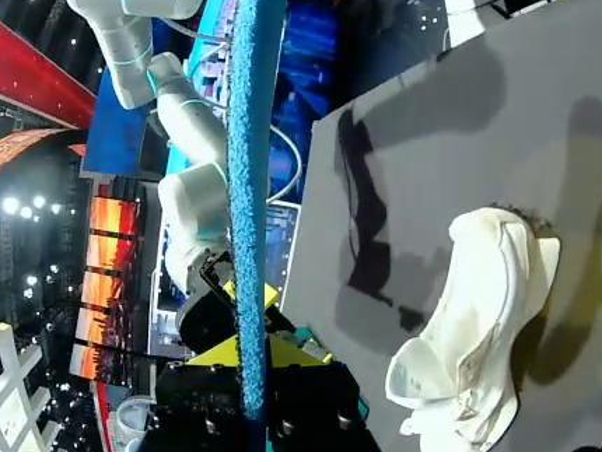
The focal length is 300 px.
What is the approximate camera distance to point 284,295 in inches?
40.11

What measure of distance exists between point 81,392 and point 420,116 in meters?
6.919

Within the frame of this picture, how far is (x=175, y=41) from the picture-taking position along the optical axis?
7.113 ft

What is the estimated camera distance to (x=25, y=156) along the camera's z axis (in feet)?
10.117

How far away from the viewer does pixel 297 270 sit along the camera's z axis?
0.940 metres

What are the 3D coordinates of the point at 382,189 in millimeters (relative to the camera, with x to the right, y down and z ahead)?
(157, -69, 550)

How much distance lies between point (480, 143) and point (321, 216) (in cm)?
53.5

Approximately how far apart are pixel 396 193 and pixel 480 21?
0.532m

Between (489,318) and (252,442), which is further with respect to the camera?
(489,318)

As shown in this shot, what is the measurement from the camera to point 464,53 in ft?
1.122

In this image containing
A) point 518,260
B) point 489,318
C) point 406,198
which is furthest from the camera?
point 406,198

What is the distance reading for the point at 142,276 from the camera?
5051 mm

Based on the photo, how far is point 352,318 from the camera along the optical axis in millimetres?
577

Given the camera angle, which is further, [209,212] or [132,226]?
[132,226]

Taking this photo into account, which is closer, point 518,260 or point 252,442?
point 252,442

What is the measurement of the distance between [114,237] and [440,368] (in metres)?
5.910

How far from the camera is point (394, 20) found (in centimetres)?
179.2

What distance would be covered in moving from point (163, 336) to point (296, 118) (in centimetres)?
495.7

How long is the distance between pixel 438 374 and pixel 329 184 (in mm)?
624

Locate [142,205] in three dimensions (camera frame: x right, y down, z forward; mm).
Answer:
(-2990, -407, 5034)

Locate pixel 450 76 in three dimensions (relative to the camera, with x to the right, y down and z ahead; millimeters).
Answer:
(237, -229, 376)

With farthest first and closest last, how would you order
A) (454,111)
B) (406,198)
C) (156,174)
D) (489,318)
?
(156,174)
(406,198)
(454,111)
(489,318)

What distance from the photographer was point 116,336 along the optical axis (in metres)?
4.804
